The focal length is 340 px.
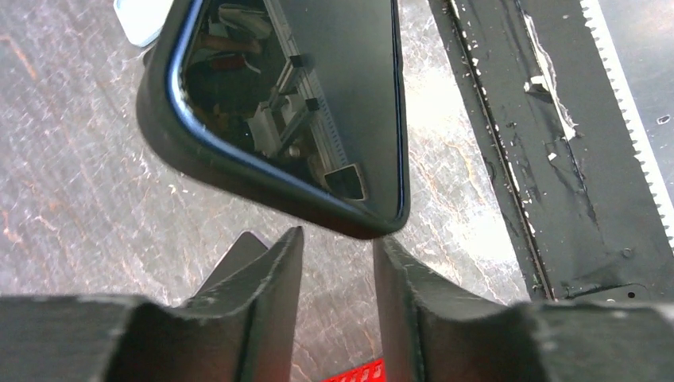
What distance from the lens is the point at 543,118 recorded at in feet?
1.155

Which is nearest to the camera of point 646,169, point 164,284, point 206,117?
point 206,117

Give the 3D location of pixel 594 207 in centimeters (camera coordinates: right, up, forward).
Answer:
(25.5, -1.6, 34.3)

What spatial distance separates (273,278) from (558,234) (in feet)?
1.170

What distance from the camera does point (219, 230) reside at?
1.417ft

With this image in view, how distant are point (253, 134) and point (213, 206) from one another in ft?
1.297

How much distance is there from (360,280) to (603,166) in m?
0.278

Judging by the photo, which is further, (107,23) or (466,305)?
(107,23)

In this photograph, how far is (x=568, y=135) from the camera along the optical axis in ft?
1.137

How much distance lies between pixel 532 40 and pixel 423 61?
111mm

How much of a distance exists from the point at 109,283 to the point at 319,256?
0.997ft

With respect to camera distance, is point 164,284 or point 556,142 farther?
point 164,284

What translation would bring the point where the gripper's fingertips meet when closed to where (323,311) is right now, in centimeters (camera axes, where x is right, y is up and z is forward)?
(-2.1, -12.3, 25.7)

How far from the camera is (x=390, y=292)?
9.6 centimetres

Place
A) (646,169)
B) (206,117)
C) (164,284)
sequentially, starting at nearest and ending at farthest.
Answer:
(206,117), (646,169), (164,284)

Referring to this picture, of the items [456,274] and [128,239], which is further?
[128,239]

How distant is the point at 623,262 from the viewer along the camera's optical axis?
0.339 m

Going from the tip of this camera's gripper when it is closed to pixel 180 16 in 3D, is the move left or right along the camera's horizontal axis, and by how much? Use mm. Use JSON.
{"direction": "left", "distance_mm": 29}

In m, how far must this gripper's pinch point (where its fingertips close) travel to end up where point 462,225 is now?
0.261

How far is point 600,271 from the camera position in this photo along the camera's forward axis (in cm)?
34.4

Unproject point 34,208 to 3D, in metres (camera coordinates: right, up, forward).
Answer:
(-0.447, -0.024, 0.493)

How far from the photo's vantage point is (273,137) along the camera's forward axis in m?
0.070

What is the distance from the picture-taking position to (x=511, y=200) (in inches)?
14.31

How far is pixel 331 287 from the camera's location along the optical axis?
0.403 metres

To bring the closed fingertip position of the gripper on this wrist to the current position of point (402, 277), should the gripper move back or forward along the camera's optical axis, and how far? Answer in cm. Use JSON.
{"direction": "back", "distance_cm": 6.0}

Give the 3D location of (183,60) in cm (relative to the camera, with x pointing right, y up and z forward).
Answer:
(-2.8, 2.4, 6.1)

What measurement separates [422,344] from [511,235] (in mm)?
346
